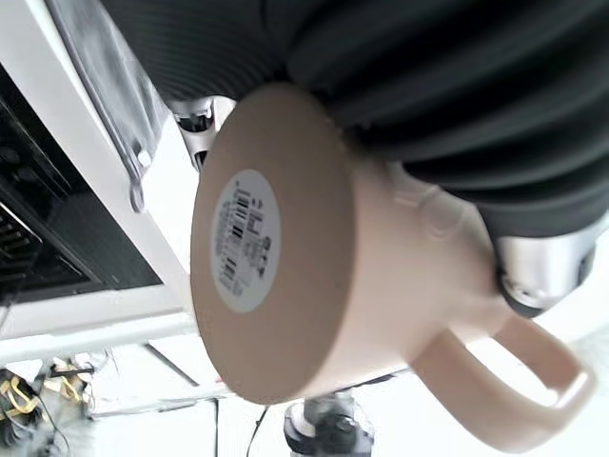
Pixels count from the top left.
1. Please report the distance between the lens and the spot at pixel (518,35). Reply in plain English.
In camera coordinates, the spot at pixel (518,35) has a depth of 3.8 cm.
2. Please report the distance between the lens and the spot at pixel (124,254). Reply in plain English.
In camera coordinates, the spot at pixel (124,254) has a depth of 40.3 cm.
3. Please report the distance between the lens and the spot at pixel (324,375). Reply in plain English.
In camera coordinates, the spot at pixel (324,375) has a depth of 6.7 cm.
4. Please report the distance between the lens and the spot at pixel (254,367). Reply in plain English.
In camera coordinates, the spot at pixel (254,367) has a depth of 8.2 cm.
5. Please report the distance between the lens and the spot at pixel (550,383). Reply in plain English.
In camera coordinates, the spot at pixel (550,383) has a depth of 9.1 cm.
